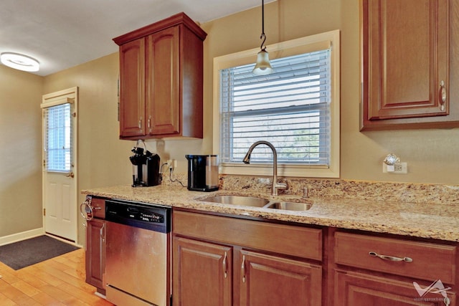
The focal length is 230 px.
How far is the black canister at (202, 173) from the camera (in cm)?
200.4
